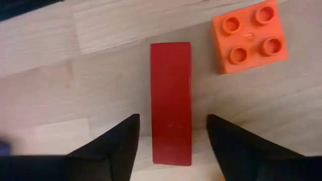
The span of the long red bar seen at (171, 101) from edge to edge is 2.2 cm.
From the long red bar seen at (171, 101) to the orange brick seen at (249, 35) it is 5.3 cm.
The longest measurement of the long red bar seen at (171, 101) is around 6.9 cm.
